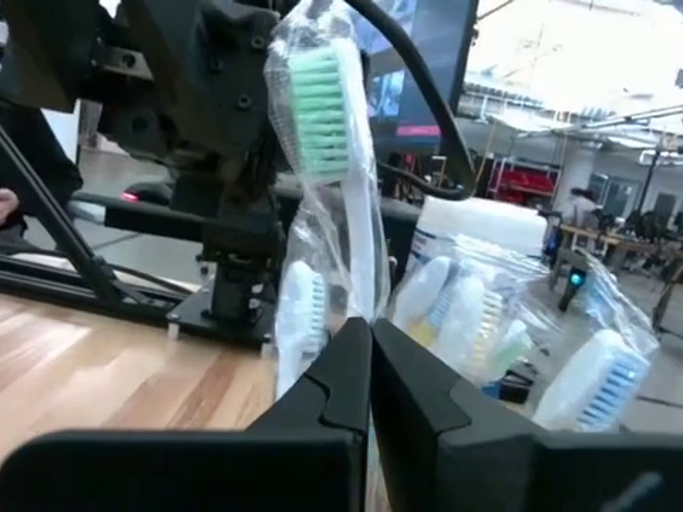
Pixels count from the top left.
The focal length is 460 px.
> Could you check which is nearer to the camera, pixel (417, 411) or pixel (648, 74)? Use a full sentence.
Depth-wise, of pixel (417, 411) and pixel (648, 74), the nearer is pixel (417, 411).
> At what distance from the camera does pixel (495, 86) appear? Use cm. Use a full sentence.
Relative to the camera, pixel (495, 86) sits at a depth of 493 cm.
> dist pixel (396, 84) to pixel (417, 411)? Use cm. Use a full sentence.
The straight-line distance between pixel (396, 84) and pixel (417, 411) is 96 cm.
